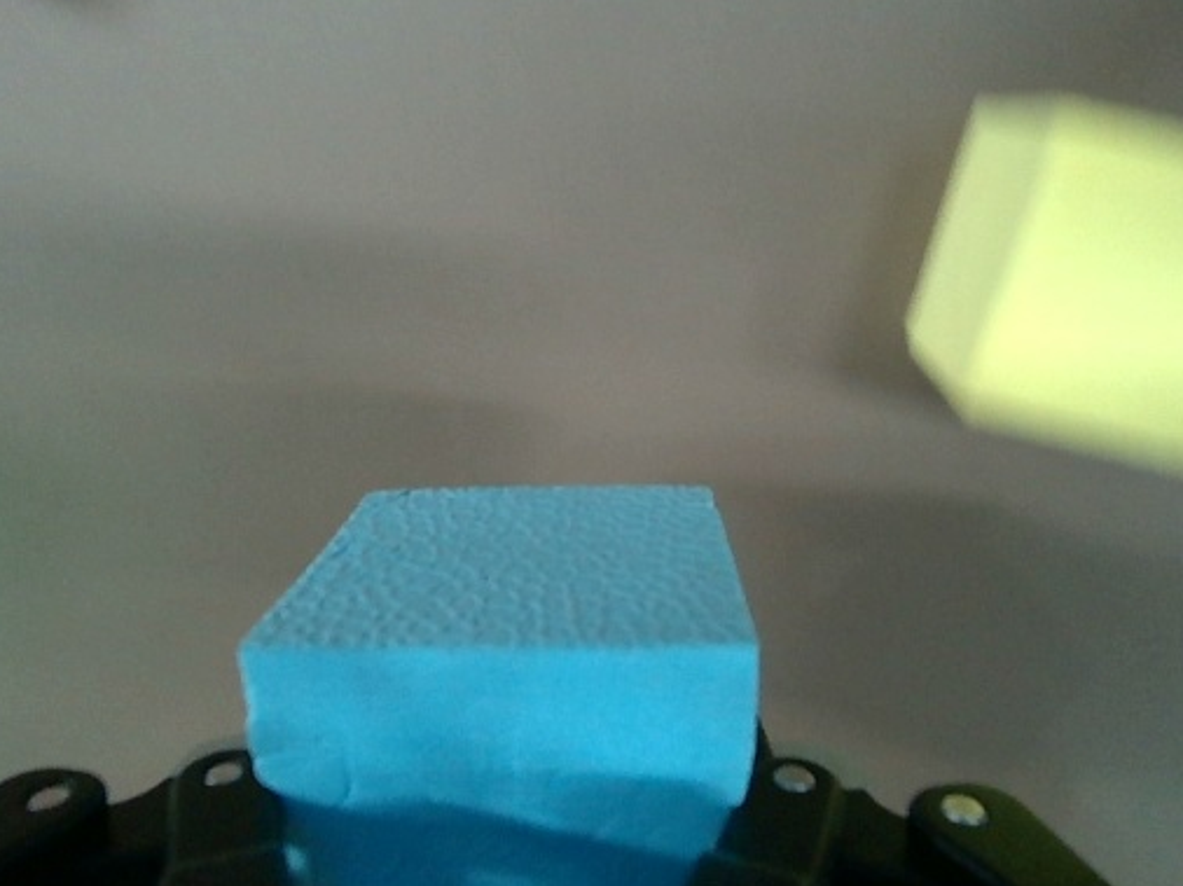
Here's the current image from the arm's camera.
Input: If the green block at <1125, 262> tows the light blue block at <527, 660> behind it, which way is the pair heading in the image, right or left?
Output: Right.
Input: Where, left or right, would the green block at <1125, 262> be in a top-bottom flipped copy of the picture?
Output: Right.
